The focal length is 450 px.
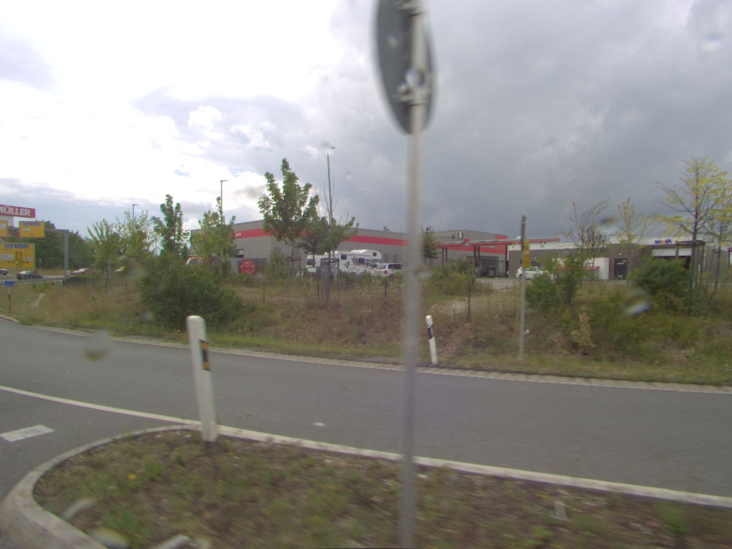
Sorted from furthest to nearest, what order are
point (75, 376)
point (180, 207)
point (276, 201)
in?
point (180, 207), point (276, 201), point (75, 376)

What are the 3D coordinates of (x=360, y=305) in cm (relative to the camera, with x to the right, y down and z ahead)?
(-23, 115, 1731)

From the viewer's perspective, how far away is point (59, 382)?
24.4 ft

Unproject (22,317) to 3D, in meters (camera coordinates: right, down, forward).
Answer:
(-15.32, 1.86, 19.95)

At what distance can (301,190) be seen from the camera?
23179 millimetres

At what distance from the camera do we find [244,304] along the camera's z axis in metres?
19.8

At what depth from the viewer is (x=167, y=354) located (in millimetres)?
11247

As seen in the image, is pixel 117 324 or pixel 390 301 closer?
pixel 390 301

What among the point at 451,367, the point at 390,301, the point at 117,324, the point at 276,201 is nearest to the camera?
the point at 451,367

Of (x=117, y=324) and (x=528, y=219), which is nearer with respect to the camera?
(x=528, y=219)

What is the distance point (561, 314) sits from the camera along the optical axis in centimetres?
1275

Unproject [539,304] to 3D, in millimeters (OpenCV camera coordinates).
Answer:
(5161, 851, 13379)

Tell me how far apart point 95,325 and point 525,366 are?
55.9 ft

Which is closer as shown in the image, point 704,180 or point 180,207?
point 704,180

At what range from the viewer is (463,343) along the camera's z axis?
41.9 feet

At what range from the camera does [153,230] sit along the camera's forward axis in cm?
2952

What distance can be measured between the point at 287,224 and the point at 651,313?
16.3 meters

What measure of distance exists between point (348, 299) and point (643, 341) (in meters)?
9.71

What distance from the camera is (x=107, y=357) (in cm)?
1037

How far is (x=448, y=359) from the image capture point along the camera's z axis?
12.0 m

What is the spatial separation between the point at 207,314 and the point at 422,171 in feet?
54.6

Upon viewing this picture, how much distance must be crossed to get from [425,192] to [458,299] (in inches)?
637

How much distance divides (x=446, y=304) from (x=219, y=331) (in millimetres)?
8841
